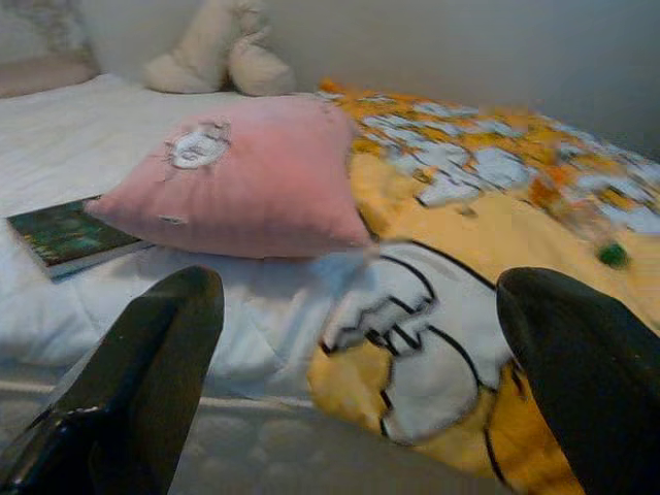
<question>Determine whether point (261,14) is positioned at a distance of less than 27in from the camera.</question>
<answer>No.</answer>
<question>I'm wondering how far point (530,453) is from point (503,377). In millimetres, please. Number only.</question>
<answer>73</answer>
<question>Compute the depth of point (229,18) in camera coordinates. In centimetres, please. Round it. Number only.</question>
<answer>125</answer>
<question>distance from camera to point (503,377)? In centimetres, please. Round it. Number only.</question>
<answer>40</answer>
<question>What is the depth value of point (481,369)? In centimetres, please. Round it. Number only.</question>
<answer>41</answer>
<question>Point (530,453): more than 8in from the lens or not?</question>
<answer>Yes.</answer>
